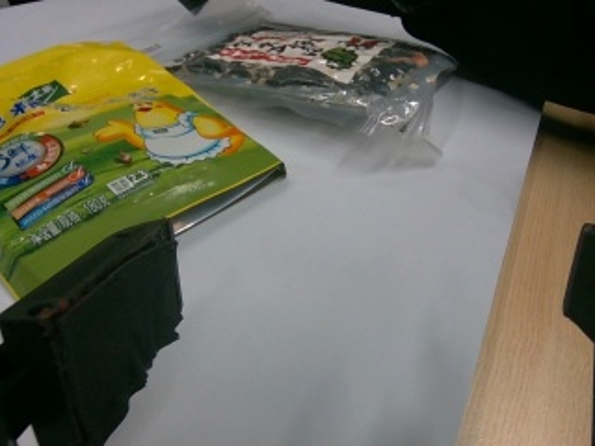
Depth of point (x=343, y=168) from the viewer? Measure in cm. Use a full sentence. Looking through the camera, point (x=343, y=168) is about 24.1 cm away.
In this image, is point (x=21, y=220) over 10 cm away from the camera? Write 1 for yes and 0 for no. 1
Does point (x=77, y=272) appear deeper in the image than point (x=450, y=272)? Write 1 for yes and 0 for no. 0
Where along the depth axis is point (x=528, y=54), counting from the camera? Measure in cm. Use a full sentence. From the viewpoint of this photo, point (x=528, y=54) is 29.5 cm away.
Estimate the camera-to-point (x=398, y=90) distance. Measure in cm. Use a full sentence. In camera coordinates, point (x=398, y=90) has a depth of 29.3 cm.
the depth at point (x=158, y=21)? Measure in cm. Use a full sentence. The z-distance from the camera to point (x=158, y=21) is 41.5 cm.
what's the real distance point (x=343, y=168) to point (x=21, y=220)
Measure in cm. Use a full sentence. In the real scene, point (x=343, y=168) and point (x=21, y=220) are separated by 15.8 cm, point to point.
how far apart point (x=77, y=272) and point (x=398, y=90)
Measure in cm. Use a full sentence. Taking depth into account, point (x=77, y=272) and point (x=398, y=90) are 27.1 cm apart.
